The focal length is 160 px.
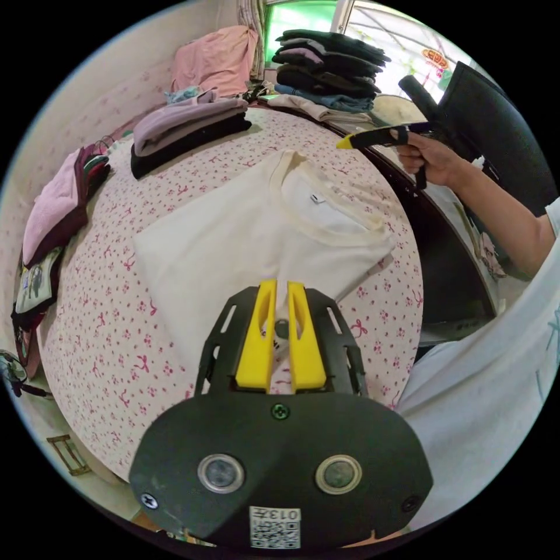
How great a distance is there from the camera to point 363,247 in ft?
0.76

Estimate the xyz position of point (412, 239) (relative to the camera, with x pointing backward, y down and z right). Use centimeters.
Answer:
(-26.7, -9.0, 27.0)

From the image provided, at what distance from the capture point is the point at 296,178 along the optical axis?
0.26 m

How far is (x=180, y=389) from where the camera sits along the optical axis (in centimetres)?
16.2

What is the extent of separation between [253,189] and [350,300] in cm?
23.1

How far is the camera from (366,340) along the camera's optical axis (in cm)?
20.2

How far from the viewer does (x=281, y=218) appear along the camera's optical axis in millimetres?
232

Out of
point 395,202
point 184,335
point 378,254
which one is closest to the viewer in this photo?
point 184,335

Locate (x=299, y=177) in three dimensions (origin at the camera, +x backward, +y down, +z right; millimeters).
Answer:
(-263, -194, 33)

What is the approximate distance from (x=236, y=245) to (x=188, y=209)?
114 millimetres

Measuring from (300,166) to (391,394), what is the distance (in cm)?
42.3

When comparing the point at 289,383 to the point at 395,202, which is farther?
the point at 395,202

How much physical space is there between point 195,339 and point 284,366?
4.44 inches

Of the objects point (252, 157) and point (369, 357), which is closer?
point (369, 357)

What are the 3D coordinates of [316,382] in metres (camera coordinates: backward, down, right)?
(-0.061, 0.041, 0.015)

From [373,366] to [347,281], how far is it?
0.417 ft

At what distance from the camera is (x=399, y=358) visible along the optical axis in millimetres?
196

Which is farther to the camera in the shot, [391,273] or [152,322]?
[391,273]

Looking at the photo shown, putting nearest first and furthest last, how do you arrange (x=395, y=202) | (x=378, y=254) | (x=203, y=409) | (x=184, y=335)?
1. (x=203, y=409)
2. (x=184, y=335)
3. (x=378, y=254)
4. (x=395, y=202)

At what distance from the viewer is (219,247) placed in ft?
0.68

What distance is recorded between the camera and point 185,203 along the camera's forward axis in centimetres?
24.7

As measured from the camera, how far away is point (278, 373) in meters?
0.18

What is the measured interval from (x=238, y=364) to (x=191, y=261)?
177mm
